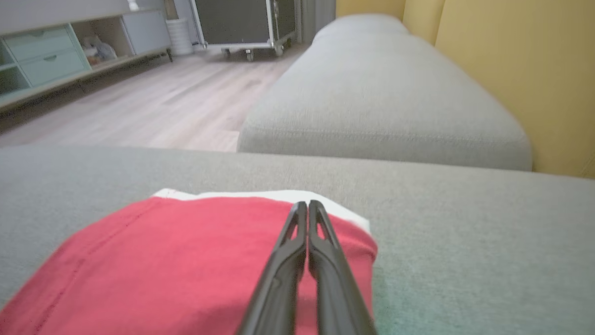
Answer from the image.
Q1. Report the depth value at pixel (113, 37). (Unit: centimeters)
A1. about 217.7 centimeters

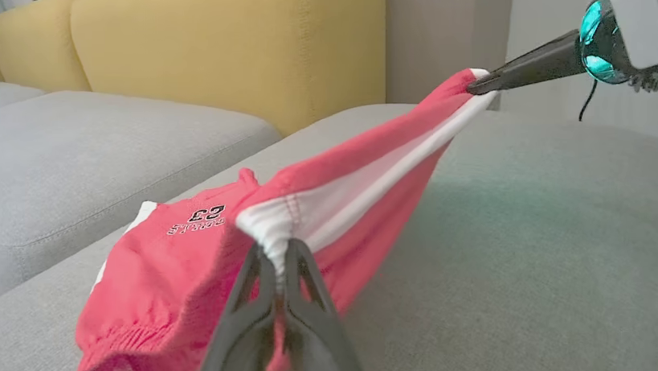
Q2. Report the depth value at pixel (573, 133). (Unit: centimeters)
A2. about 52.4 centimeters

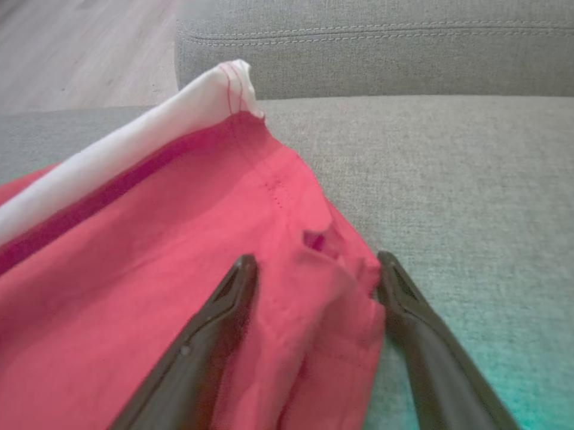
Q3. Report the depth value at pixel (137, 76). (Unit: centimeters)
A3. about 93.0 centimeters

